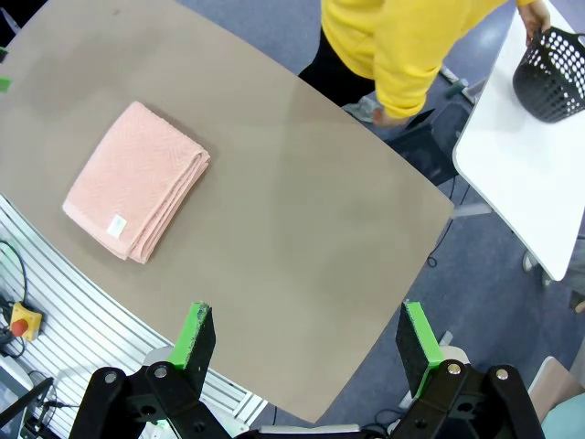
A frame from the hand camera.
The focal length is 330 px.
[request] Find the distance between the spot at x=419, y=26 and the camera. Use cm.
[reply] Around 41.1 centimetres.
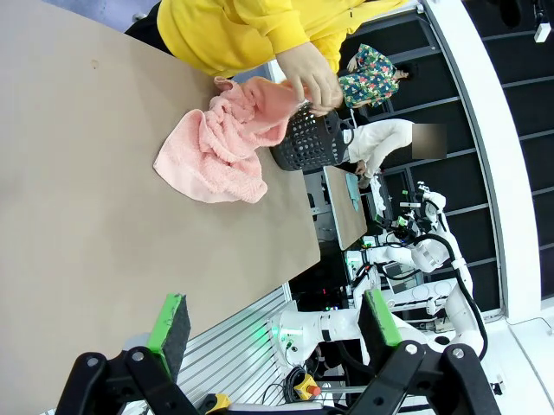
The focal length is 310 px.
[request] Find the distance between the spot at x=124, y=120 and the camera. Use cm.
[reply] Around 48.0 centimetres.
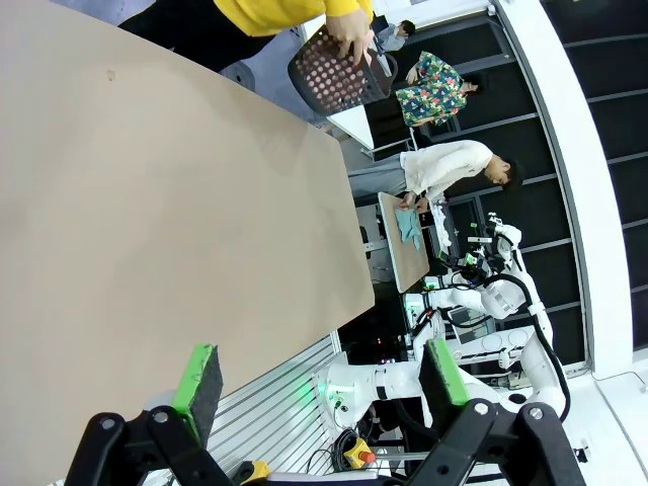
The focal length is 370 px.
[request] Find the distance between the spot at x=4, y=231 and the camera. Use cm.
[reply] Around 27.4 centimetres.
